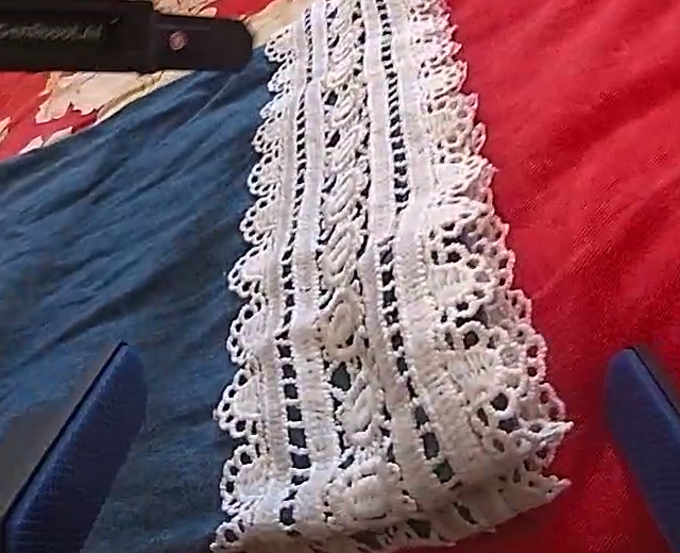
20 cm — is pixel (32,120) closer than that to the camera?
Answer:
no
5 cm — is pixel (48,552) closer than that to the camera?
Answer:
no
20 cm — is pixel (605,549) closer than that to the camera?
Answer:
yes
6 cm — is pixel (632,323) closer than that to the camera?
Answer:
no
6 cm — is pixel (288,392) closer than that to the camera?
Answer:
no
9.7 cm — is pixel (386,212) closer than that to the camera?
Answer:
no
